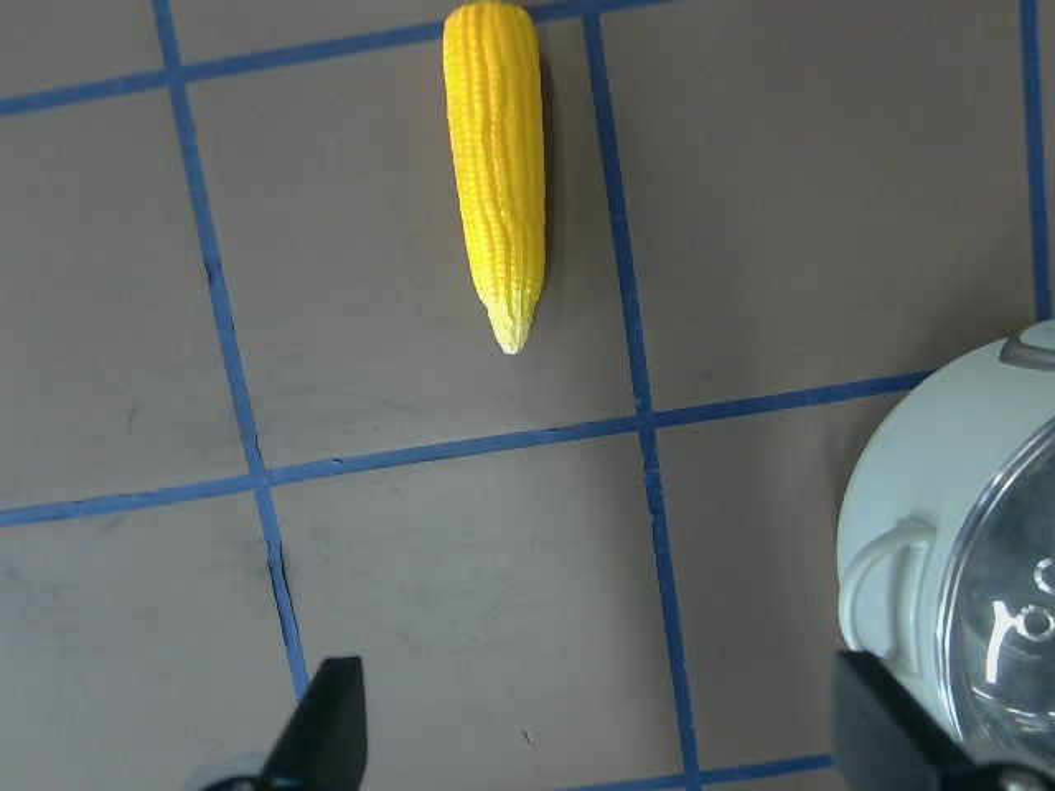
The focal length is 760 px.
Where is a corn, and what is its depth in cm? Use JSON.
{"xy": [492, 78], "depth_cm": 38.9}
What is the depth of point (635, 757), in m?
0.495
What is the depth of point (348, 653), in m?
0.488
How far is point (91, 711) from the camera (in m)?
0.498
